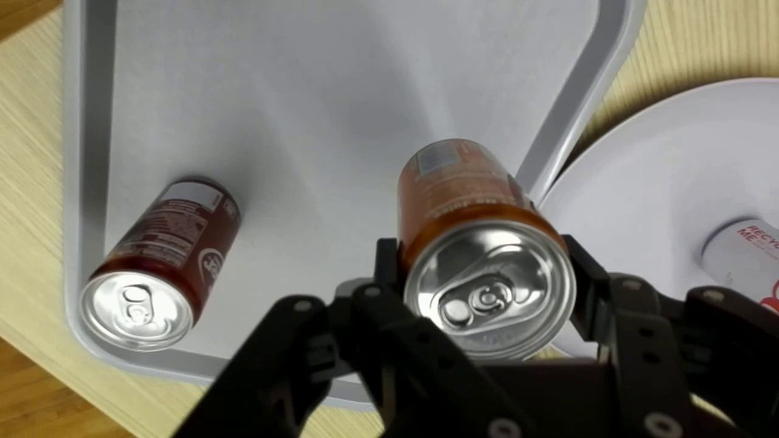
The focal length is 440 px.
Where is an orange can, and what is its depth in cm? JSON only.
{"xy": [459, 182], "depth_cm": 16.1}
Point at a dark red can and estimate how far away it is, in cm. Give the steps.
Pixel: (173, 234)
Endpoints: (109, 342), (228, 192)
Span in the image = √((228 − 109)² + (342 − 192)²) = 191 px
Real span ≈ 11.3 cm
Distance = focal length × real span ÷ span in the image = 440 × 11.3 ÷ 191 = 26.0 cm
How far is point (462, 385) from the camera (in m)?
0.078
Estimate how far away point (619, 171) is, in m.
0.320
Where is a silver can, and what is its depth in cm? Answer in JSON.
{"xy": [745, 252], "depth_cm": 32.3}
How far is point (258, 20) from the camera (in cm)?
25.7
